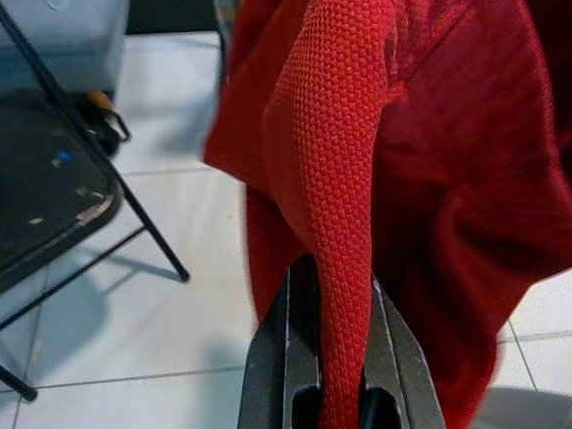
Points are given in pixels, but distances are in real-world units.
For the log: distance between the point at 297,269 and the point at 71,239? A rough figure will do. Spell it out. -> Sixty-six centimetres
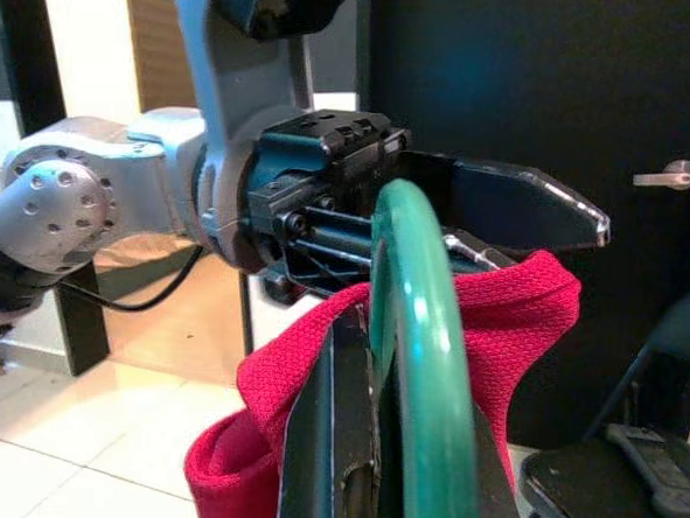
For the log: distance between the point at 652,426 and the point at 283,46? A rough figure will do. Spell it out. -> One hundred three centimetres
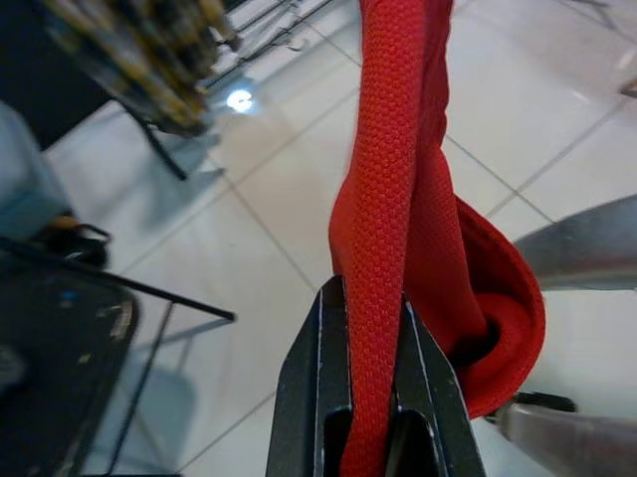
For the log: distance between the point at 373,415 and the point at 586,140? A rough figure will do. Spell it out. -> One hundred twenty-one centimetres
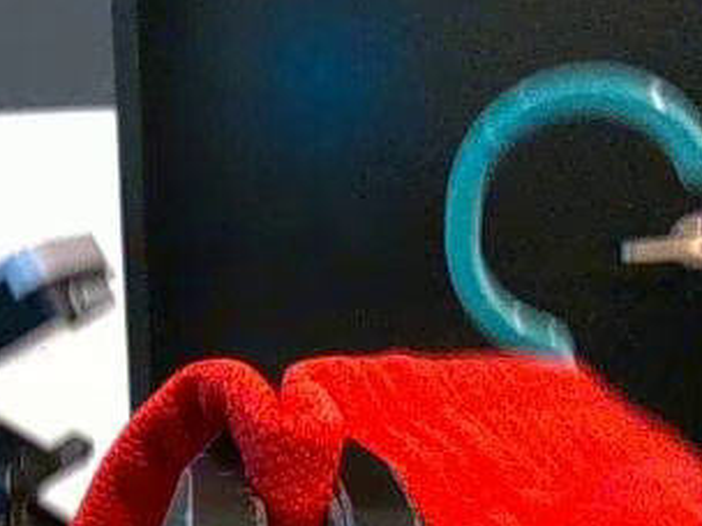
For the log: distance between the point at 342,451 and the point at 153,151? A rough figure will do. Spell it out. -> One hundred fifteen centimetres
